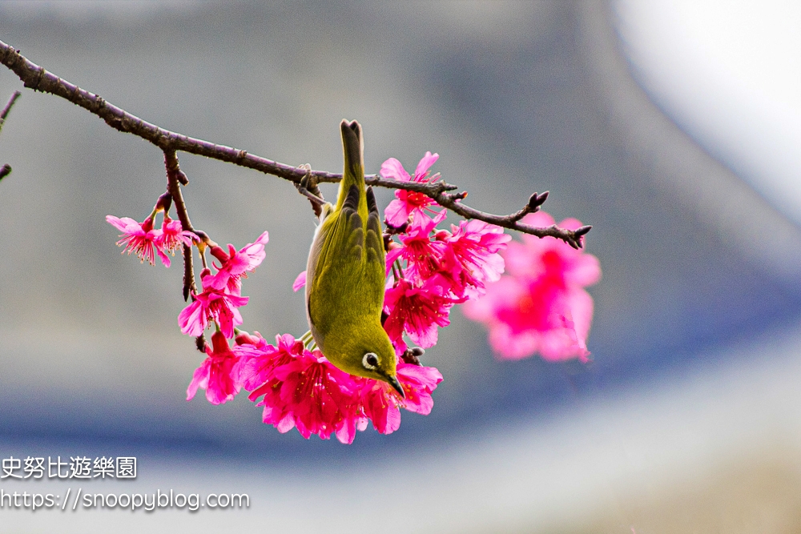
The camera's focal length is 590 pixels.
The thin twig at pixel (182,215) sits 23 cm from the camera.
